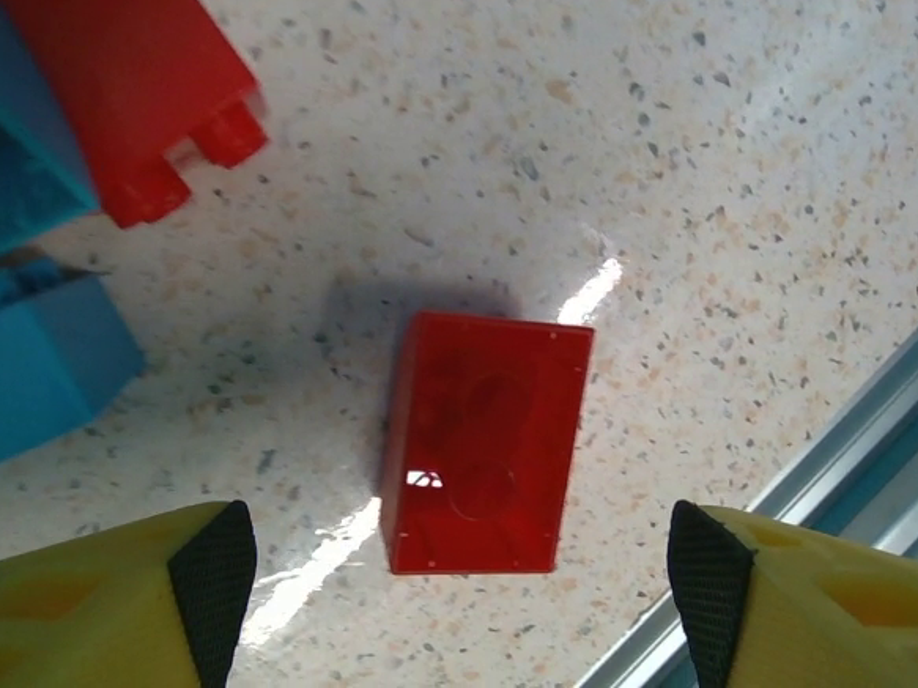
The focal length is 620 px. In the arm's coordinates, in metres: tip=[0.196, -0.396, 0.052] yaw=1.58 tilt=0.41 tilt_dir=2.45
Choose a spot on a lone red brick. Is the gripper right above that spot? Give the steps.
Lone red brick: pixel (485, 446)
Going straight down, the gripper lands at: (434, 483)
Offset right in the image: about 0.009 m
Offset up in the image: about 0.006 m
Image right, in the arm's axes = (cos(yaw), sin(yaw)) = (cos(1.58), sin(1.58)) = (-0.009, 1.000)
Image up, in the arm's axes = (-sin(yaw), cos(yaw)) = (-1.000, -0.009)
Move = offset right * image right + offset up * image up = 0.009 * (-0.009, 1.000) + 0.006 * (-1.000, -0.009) = (-0.006, 0.009) m
Goal = tip + move = (0.196, -0.396) + (-0.006, 0.009) = (0.190, -0.387) m
Distance to move = sqrt((-0.006)^2 + 0.009^2) = 0.011 m
Lined up (within 0.02 m)? 0.011 < 0.02, so yes
